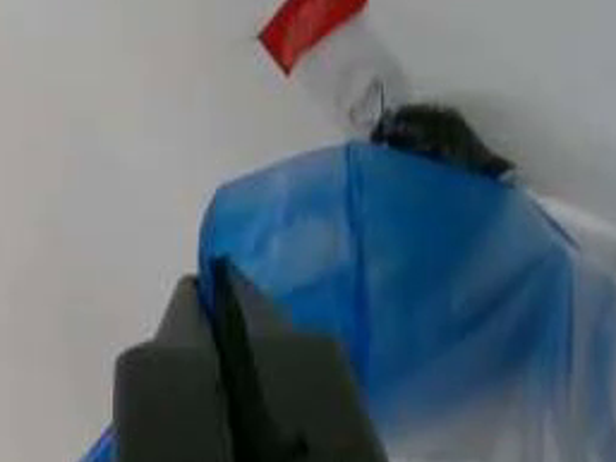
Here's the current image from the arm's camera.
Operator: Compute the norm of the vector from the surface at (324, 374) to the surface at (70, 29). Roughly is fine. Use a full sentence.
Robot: The distance separating the surface at (324, 374) and the surface at (70, 29) is roughly 16 in.
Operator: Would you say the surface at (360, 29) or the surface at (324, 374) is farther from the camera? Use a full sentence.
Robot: Of the surface at (360, 29) and the surface at (324, 374), the one farther from the camera is the surface at (360, 29).
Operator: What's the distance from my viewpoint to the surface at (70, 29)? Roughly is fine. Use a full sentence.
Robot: In this image, the depth of the surface at (70, 29) is roughly 19 in.
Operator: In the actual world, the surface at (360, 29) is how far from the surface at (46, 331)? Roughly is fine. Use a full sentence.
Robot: distance from the surface at (360, 29) to the surface at (46, 331) is roughly 11 in
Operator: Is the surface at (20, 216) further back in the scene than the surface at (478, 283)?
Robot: Yes.
